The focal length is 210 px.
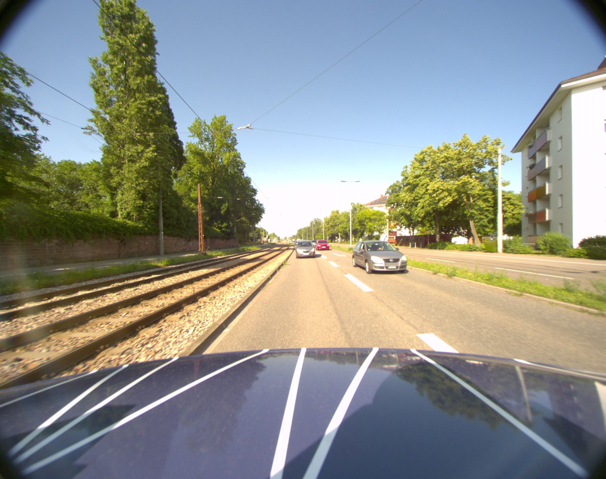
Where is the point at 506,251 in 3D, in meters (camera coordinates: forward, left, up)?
(20.04, -19.01, -0.93)

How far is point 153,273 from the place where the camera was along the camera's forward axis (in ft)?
38.0

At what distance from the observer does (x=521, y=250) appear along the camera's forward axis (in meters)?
18.0

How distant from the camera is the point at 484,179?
72.2ft

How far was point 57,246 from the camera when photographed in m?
12.9

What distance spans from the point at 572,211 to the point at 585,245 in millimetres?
5815

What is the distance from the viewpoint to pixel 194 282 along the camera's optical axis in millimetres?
8354

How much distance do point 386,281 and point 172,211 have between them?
22.7 m

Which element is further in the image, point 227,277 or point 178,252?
point 178,252

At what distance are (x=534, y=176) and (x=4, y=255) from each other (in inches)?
1753

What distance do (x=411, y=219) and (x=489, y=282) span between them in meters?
27.1

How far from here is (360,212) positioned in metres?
65.4

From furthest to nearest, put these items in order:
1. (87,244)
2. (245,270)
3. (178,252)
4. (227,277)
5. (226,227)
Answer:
(226,227) → (178,252) → (87,244) → (245,270) → (227,277)

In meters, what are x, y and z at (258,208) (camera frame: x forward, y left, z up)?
(54.19, 11.64, 8.49)

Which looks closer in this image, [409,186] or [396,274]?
[396,274]

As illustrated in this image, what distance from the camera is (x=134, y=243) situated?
18.0m

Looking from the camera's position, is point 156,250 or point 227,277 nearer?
point 227,277

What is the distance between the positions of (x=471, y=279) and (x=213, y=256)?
1985 centimetres

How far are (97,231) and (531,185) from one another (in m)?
45.0

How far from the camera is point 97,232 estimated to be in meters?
15.2

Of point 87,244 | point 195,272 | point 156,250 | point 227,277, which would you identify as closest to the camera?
point 227,277

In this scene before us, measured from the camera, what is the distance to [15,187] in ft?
55.6

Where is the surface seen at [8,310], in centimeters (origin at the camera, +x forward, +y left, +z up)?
(533, 740, -173)
